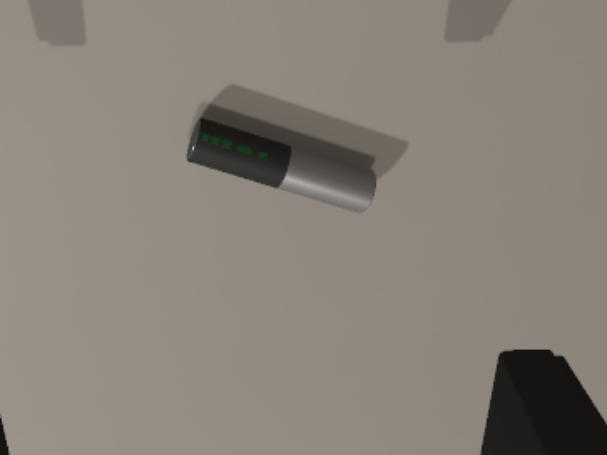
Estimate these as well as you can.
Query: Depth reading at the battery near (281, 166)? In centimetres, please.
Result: roughly 17.6 centimeters
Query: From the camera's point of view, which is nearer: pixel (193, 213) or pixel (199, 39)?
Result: pixel (199, 39)
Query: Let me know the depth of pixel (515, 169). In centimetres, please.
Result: roughly 19.3 centimeters
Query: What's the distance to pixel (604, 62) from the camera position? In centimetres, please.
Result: roughly 17.6 centimeters
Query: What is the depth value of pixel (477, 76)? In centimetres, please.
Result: roughly 17.6 centimeters
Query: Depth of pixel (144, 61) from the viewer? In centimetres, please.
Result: roughly 16.8 centimeters
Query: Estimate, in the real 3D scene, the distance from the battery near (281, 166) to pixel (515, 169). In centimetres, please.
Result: roughly 5.9 centimeters
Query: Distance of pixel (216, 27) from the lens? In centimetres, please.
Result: roughly 16.4 centimeters
